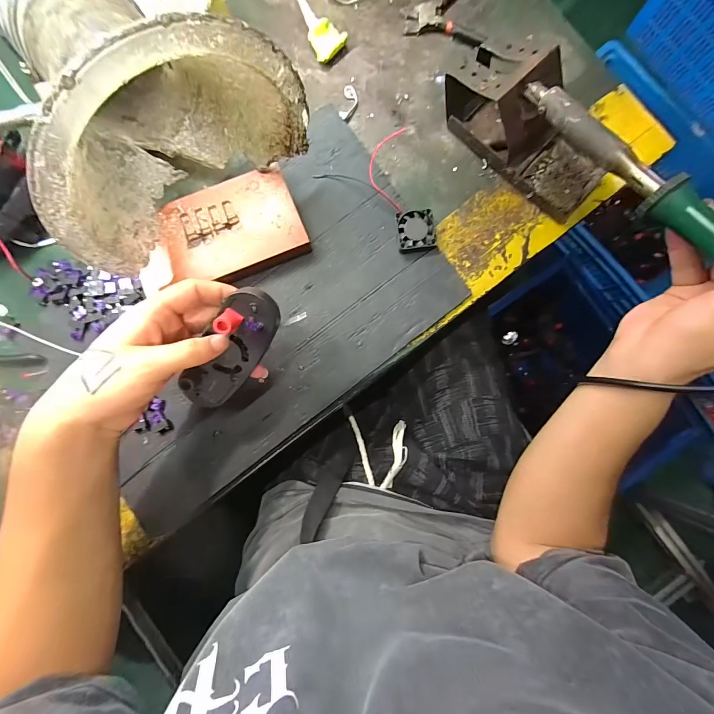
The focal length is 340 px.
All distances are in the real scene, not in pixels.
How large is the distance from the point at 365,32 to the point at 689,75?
51.42 inches

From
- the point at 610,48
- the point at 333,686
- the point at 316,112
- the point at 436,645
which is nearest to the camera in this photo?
the point at 333,686

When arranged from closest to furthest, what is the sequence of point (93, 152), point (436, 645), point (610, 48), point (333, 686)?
1. point (333, 686)
2. point (436, 645)
3. point (93, 152)
4. point (610, 48)

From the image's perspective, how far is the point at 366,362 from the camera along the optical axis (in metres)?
0.354

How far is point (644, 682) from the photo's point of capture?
208 mm

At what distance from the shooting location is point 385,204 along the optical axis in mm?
362

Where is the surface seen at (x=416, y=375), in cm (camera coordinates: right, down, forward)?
(7.5, 2.4, 42.8)

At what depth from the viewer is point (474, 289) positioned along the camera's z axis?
0.360 meters

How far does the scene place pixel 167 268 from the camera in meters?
0.343

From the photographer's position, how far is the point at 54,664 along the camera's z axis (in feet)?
0.785

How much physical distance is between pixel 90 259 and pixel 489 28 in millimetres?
472

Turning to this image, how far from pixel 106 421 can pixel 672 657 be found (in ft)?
1.327

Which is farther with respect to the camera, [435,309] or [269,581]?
[435,309]

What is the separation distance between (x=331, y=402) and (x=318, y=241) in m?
0.170

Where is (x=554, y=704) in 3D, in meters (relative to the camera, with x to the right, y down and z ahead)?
(0.120, 0.211, 0.207)

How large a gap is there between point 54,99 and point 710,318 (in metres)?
0.414

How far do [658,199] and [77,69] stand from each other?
36.5cm

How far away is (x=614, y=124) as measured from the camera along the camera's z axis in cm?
37.3

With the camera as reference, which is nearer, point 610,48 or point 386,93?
point 386,93

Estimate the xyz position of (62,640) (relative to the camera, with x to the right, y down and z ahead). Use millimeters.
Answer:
(-210, 202, 243)

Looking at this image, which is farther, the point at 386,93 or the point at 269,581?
the point at 386,93

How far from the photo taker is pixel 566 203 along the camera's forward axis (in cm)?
34.5

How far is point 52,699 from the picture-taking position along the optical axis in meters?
0.218
